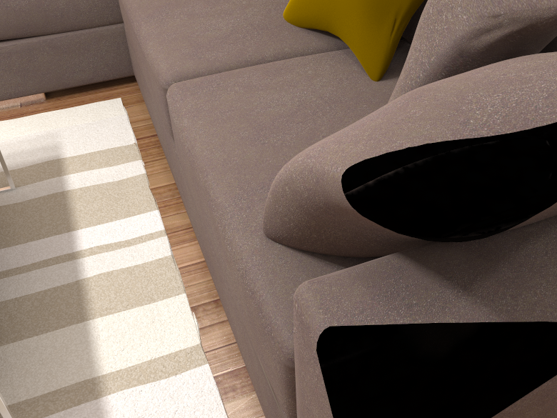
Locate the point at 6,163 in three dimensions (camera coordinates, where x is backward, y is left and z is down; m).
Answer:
(-2.28, 0.96, -0.16)

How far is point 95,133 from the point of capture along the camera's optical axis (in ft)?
8.56

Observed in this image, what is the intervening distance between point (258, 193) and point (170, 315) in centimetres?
64

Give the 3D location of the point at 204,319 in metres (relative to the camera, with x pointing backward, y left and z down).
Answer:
(-1.86, 0.21, 0.32)

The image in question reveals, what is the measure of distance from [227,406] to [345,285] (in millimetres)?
852

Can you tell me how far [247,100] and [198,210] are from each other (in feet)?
1.05

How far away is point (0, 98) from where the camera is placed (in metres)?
2.73

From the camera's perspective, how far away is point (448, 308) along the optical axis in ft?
2.88

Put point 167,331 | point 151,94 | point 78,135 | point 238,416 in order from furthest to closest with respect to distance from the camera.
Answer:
1. point 78,135
2. point 151,94
3. point 167,331
4. point 238,416

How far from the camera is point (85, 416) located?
5.37ft

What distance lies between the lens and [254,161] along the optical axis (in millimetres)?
1487

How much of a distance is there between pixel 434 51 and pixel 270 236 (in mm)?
509

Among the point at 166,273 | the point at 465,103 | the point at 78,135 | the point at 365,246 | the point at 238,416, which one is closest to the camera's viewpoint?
the point at 465,103

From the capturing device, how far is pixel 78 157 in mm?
2485

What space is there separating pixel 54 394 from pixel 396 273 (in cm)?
114

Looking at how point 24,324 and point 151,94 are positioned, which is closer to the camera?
point 24,324

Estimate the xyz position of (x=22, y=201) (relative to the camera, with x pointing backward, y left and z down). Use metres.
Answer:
(-2.29, 0.90, -0.03)

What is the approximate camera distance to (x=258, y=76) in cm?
180

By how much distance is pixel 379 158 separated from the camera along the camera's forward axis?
1368 millimetres

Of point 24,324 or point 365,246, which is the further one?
point 24,324

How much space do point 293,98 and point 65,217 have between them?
1.00 metres

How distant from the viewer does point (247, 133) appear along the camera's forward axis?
1.57 m

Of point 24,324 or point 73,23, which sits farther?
point 73,23
